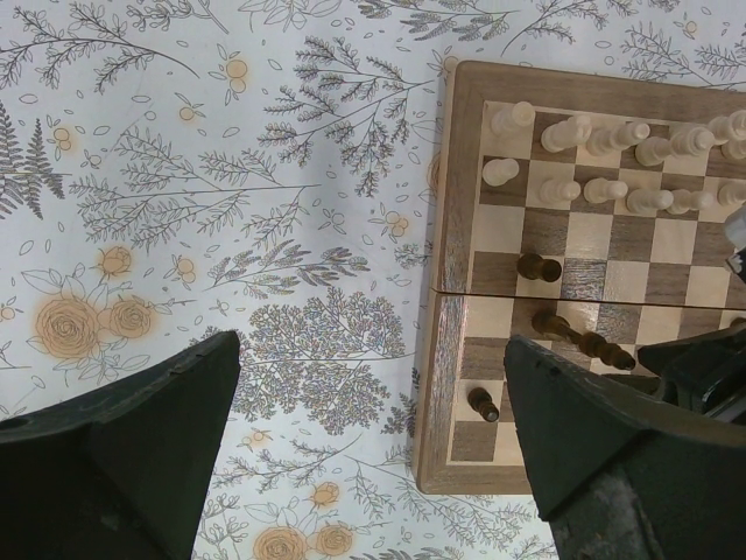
Query: Find the displacement vector from the gripper fingertips to the pale pawn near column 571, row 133, in centimetres, with components along the camera axes, x right, y down, z forward.
Result: (11.3, -10.4, 10.5)
Query: Work out the vector from the gripper's fingertips to the brown chessmen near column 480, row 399, giving x, y, z in centimetres along the camera axes x right, y down, z forward.
Result: (7.2, 5.7, 14.9)
